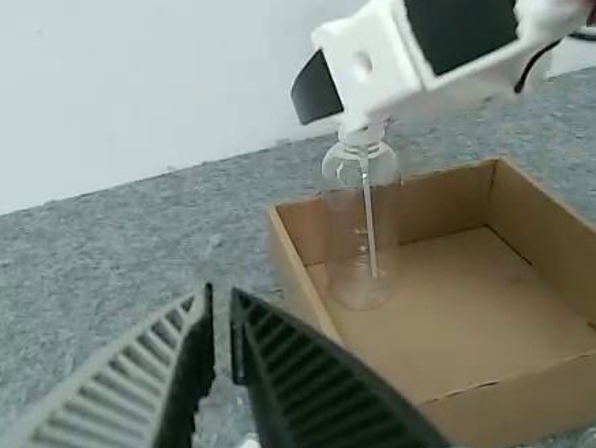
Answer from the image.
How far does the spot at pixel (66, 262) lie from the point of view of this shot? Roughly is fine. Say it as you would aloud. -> Forty-three centimetres
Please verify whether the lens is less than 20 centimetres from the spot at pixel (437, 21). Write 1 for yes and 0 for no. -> 1
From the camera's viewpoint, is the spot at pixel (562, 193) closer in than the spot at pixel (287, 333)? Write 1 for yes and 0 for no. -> 0
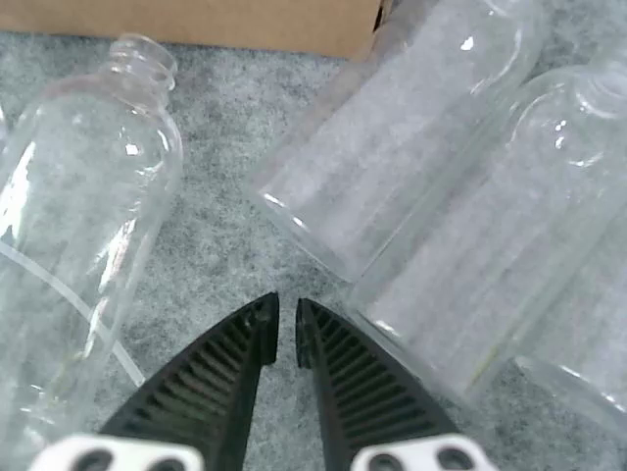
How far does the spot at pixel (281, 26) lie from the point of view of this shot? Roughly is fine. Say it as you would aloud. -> Fourteen centimetres
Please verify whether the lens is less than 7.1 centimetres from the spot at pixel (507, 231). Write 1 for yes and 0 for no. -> 0
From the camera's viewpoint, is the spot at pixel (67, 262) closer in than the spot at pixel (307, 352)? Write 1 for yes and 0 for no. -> 0
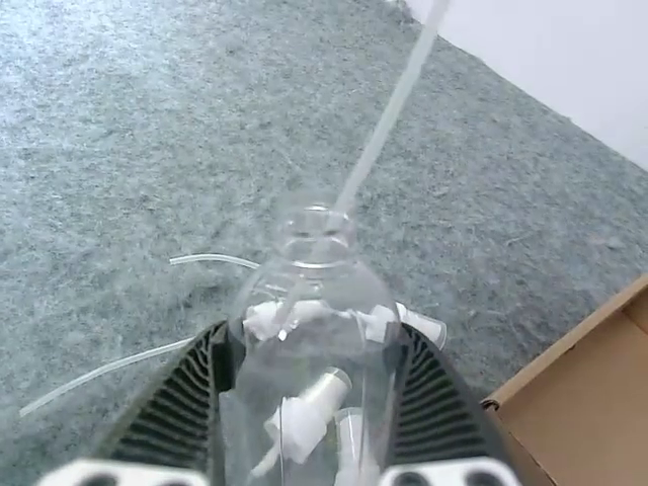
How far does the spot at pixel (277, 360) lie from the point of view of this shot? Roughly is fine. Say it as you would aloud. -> Twelve centimetres
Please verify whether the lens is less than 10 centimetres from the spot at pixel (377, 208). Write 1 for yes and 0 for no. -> 0
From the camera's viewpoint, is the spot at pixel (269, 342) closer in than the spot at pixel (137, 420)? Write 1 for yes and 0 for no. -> 0
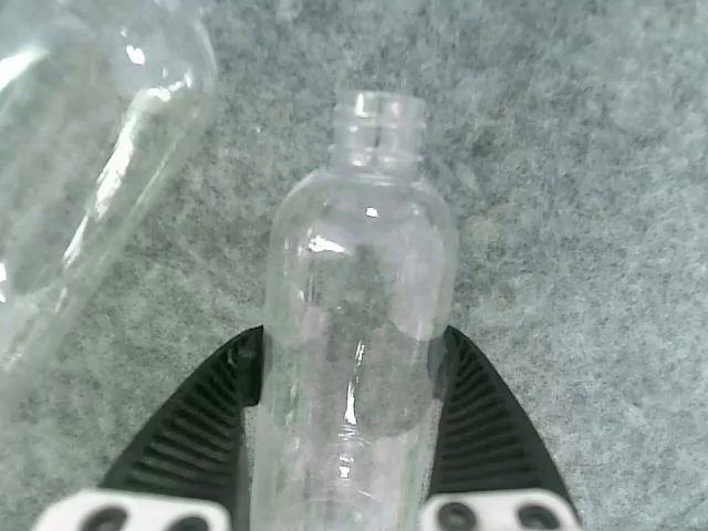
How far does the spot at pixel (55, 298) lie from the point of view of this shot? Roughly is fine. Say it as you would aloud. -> Twelve centimetres
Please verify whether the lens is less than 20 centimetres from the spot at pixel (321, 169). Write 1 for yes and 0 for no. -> 1
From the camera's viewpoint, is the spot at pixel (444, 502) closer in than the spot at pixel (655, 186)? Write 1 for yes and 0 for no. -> 1
